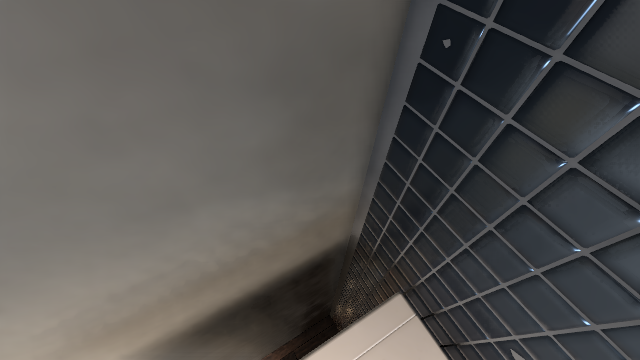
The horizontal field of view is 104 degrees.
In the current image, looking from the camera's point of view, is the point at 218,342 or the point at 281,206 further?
the point at 218,342

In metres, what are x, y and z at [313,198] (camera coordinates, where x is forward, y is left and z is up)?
(0.398, 0.010, -0.029)

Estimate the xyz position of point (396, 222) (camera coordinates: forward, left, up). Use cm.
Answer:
(40.5, -12.3, -6.8)

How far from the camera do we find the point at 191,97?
7.37 inches

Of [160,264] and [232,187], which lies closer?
[232,187]

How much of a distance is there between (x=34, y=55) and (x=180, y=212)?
17.0cm

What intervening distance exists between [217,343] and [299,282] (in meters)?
0.31

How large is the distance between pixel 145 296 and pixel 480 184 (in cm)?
44.1

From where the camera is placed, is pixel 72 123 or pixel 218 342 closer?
pixel 72 123

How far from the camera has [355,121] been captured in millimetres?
310

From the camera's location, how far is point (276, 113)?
0.24m

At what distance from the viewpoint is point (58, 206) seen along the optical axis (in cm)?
19.5

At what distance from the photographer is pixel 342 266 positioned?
84.7cm

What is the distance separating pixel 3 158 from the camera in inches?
6.12

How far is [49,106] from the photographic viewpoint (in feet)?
0.49

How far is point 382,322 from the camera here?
37.3cm

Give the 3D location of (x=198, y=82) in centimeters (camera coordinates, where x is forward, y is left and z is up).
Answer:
(18.2, 8.7, 7.0)

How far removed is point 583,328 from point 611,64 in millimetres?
207

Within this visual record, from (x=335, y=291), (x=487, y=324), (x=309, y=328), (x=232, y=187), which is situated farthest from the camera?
(x=309, y=328)

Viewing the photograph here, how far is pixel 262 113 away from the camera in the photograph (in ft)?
0.76

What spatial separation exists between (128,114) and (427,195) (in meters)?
0.30

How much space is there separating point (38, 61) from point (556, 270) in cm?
37.4

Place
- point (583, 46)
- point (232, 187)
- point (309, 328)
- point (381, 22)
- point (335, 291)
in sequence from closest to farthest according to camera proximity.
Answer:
point (583, 46)
point (381, 22)
point (232, 187)
point (335, 291)
point (309, 328)
